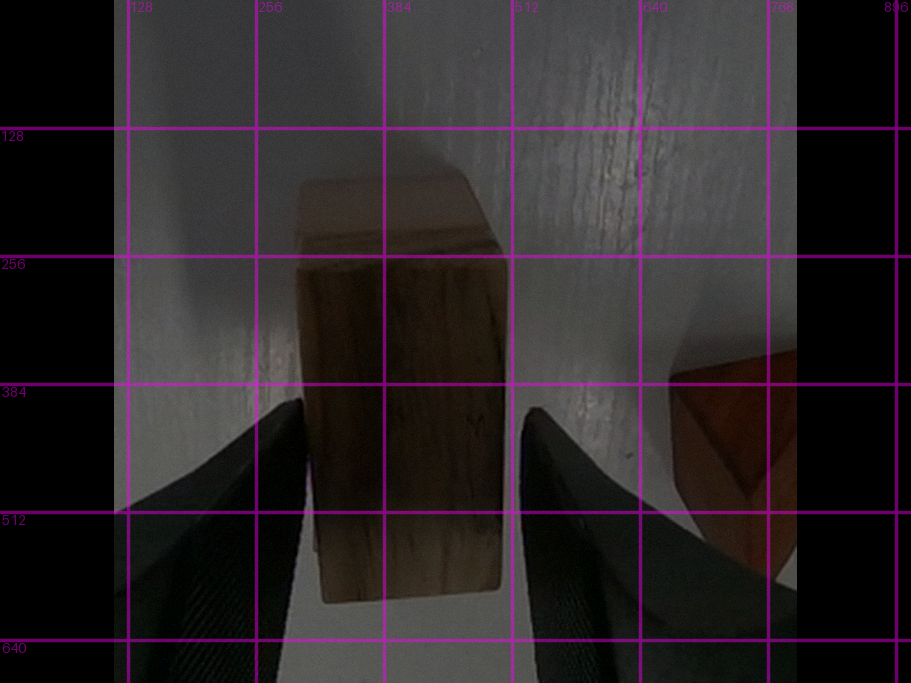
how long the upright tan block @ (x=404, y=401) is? 0.070 m
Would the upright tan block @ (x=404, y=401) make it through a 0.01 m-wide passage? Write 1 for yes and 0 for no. 0
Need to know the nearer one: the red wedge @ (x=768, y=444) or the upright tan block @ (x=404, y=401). the upright tan block
